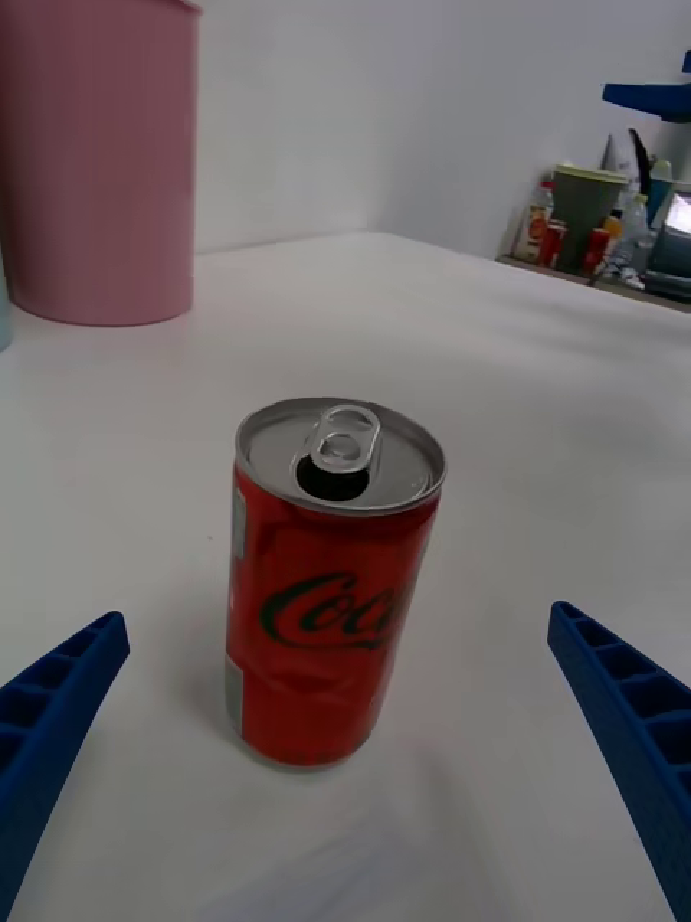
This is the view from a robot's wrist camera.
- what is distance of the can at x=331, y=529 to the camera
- 4.8 inches
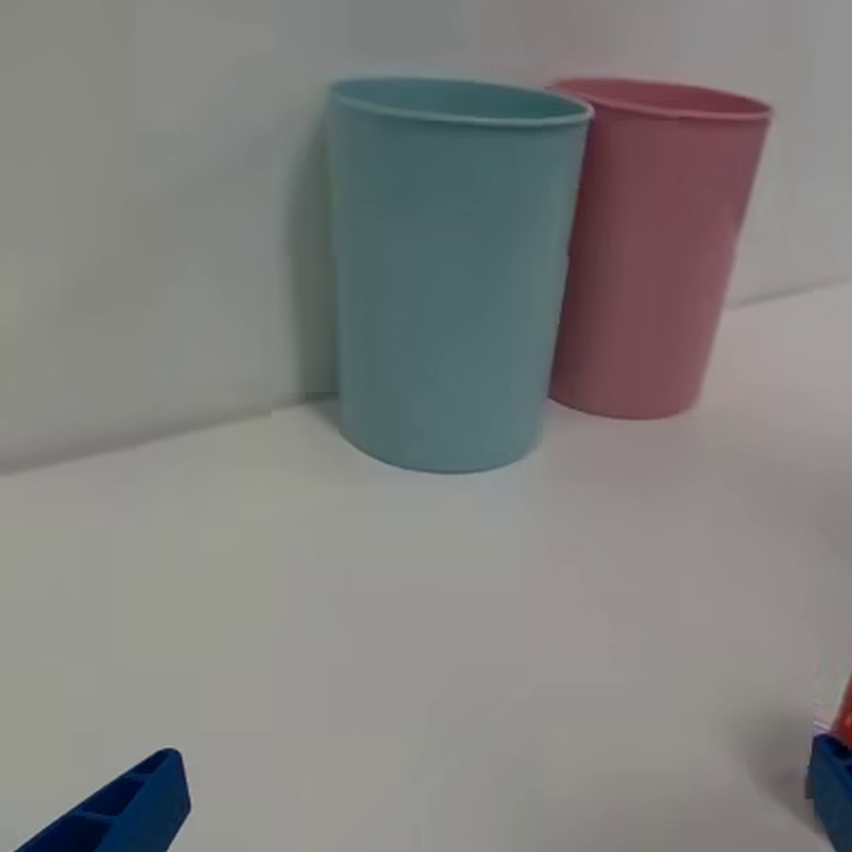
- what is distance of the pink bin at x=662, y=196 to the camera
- 21.9 inches
